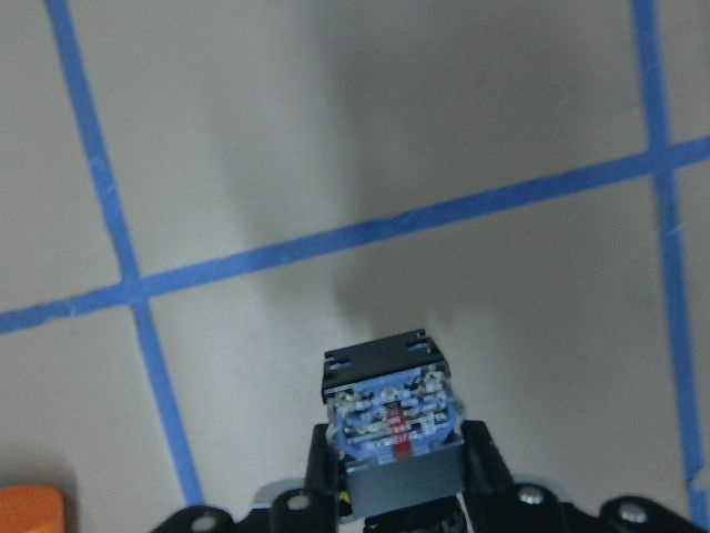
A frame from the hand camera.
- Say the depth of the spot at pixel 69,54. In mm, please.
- I'd say 223 millimeters.
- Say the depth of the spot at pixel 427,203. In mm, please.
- I'd say 231 millimeters.
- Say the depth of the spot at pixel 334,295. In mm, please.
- I'd say 238 millimeters.
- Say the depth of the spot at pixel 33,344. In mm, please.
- I'd say 245 millimeters.
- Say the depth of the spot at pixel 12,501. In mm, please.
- I'd say 242 millimeters.
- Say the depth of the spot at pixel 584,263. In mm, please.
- I'd say 234 millimeters.
